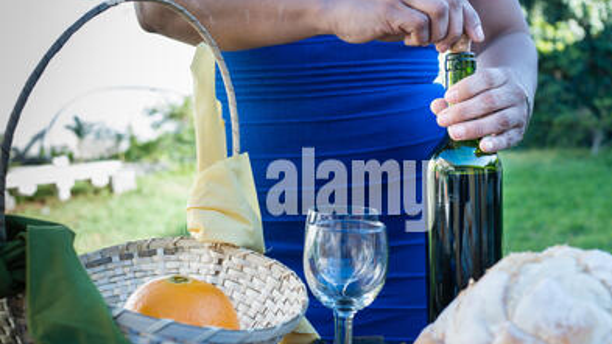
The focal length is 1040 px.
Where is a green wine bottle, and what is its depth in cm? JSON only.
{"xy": [460, 209], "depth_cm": 100.6}
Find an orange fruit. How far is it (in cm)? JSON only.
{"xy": [184, 302], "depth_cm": 88.0}
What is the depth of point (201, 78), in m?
1.082
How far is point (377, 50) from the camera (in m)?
1.346
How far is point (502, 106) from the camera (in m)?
1.045
